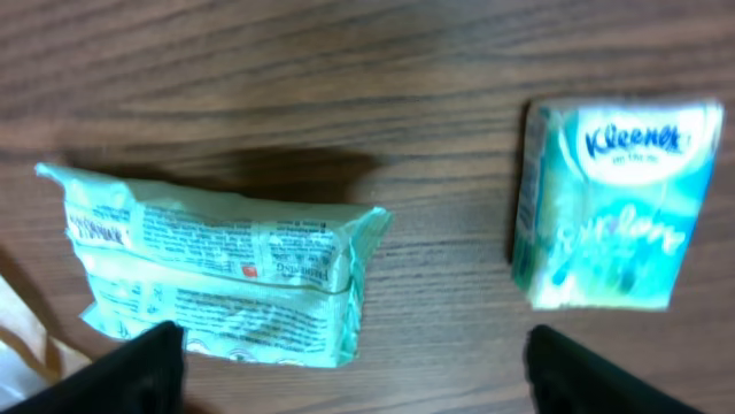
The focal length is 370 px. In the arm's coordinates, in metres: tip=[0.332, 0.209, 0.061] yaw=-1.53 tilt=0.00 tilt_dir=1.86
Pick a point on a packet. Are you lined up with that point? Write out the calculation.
Packet: pixel (238, 266)
Spot straight below the gripper: (364, 257)
Gap right in the picture: about -0.045 m
Gap up in the picture: about -0.003 m
Picture right, in the arm's axes = (cos(yaw), sin(yaw)) = (cos(-1.53), sin(-1.53)) = (0.041, -0.999)
Picture up, in the arm's axes = (-sin(yaw), cos(yaw)) = (0.999, 0.041)
Move = gap right * picture right + gap up * picture up = -0.045 * (0.041, -0.999) + (-0.003) * (0.999, 0.041) = (-0.005, 0.045) m
New position = tip + move = (0.332, 0.209) + (-0.005, 0.045) = (0.327, 0.254) m
Length of the move = sqrt((-0.005)^2 + 0.045^2) = 0.045 m
Lined up (within 0.02 m)? 0.045 >= 0.02, so no
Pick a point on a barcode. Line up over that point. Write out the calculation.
Barcode: pixel (93, 230)
Spot straight below the gripper: (364, 257)
Gap right in the picture: about -0.101 m
Gap up in the picture: about 0.006 m
Picture right, in the arm's axes = (cos(yaw), sin(yaw)) = (cos(-1.53), sin(-1.53)) = (0.041, -0.999)
Picture up, in the arm's axes = (-sin(yaw), cos(yaw)) = (0.999, 0.041)
Move = gap right * picture right + gap up * picture up = -0.101 * (0.041, -0.999) + 0.006 * (0.999, 0.041) = (0.002, 0.101) m
New position = tip + move = (0.332, 0.209) + (0.002, 0.101) = (0.334, 0.310) m
Length of the move = sqrt(0.002^2 + 0.101^2) = 0.101 m
Lined up to begin with (within 0.02 m)? 0.101 >= 0.02, so no
